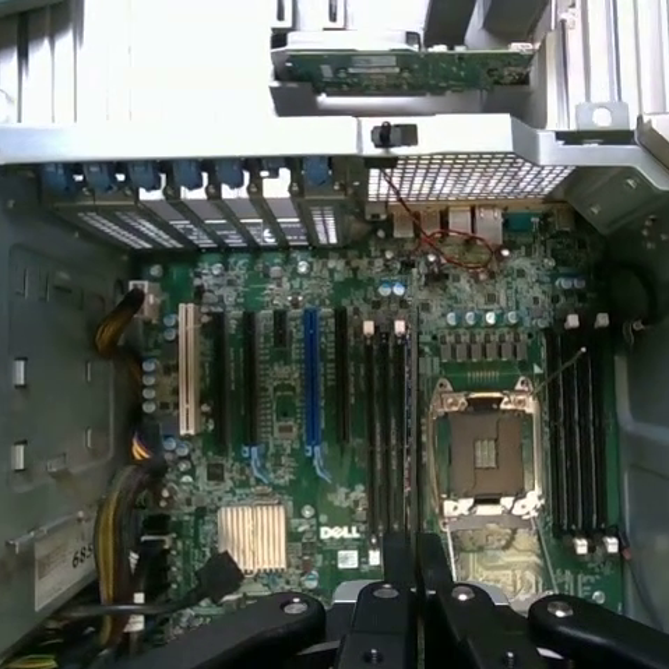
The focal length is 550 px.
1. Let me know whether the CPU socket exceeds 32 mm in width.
Yes
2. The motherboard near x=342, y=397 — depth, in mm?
368 mm
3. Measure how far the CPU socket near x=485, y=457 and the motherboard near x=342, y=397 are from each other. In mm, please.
106 mm
